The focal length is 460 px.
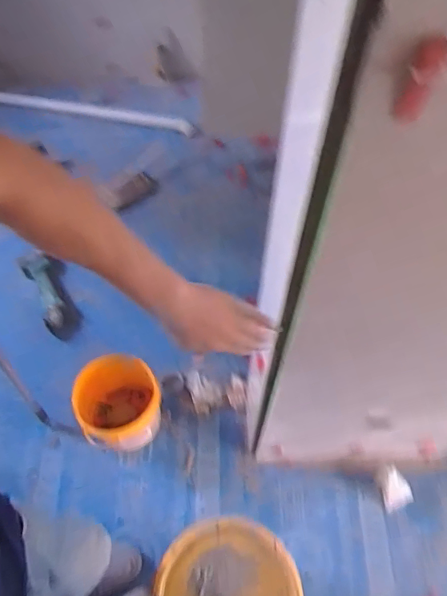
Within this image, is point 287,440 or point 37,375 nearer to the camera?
point 287,440

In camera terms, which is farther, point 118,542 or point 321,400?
point 118,542

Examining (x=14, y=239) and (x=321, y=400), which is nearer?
(x=321, y=400)

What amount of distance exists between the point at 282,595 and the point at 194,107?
2111mm

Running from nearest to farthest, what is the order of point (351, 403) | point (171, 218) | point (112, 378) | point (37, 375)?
1. point (351, 403)
2. point (112, 378)
3. point (37, 375)
4. point (171, 218)

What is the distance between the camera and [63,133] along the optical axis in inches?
76.67

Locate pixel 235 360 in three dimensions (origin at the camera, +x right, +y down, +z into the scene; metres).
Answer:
(0.040, 0.204, 1.487)

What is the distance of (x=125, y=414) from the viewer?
1402mm

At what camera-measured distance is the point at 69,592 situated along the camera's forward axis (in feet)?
2.681

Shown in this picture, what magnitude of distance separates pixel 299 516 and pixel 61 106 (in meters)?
1.889

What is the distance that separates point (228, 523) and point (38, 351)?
909 millimetres

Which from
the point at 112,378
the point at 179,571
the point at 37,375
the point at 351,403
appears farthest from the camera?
the point at 37,375

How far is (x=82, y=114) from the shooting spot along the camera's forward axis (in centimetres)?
204.0

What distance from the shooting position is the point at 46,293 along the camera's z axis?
1.659 meters

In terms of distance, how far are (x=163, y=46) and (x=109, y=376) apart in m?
1.611

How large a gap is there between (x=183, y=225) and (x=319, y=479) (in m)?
1.041

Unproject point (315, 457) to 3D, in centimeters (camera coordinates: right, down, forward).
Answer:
(26.8, 46.4, 133.9)

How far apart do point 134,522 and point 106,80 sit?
1912mm

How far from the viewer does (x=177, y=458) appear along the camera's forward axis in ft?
4.565

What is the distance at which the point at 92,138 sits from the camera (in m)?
1.938

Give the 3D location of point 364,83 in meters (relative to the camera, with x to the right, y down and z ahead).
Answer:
(0.120, -0.184, 0.393)

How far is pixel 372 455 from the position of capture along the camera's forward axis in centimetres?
131.9

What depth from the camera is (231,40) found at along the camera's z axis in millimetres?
2117
